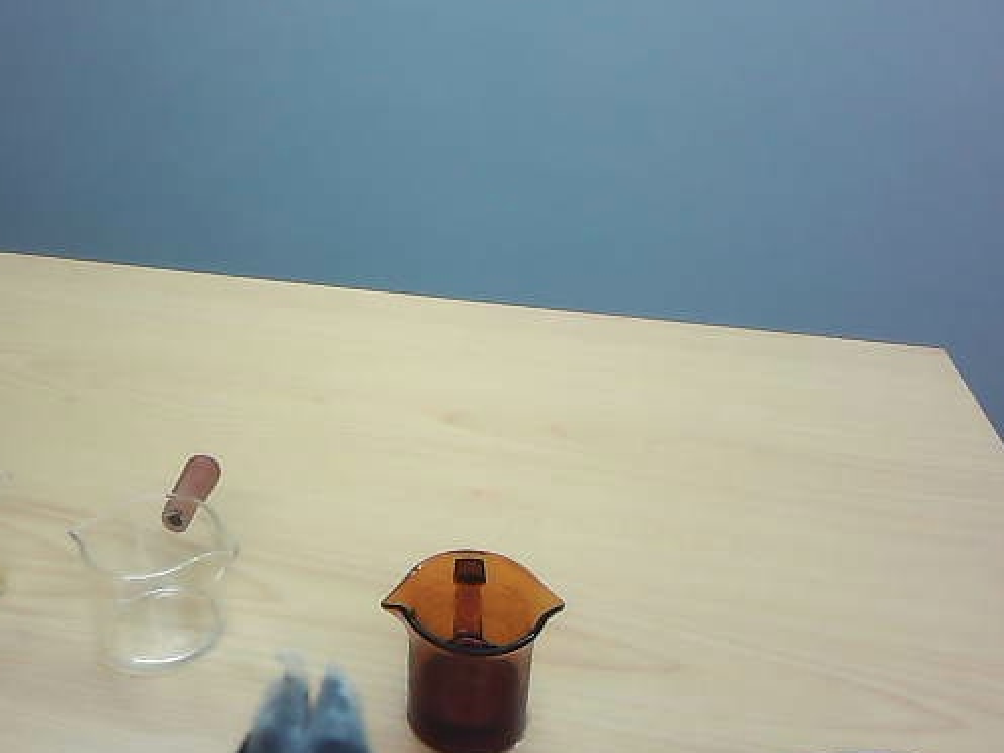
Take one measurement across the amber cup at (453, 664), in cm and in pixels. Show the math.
Real size ≈ 8.0 cm
Endpoints: (428, 745), (488, 551)
Size in pixels = √((488 − 428)² + (745 − 551)²) = 203 px
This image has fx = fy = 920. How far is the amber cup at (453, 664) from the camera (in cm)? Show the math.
Depth = focal length × real size ÷ size in pixels = 920 × 8.0 ÷ 203 = 36.3 cm
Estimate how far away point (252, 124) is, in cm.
89.4
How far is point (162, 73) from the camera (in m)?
0.887
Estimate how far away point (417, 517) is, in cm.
51.5
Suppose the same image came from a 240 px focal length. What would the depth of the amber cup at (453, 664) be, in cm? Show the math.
Depth = focal length × real size ÷ size in pixels = 240 × 8.0 ÷ 203 = 9.5 cm
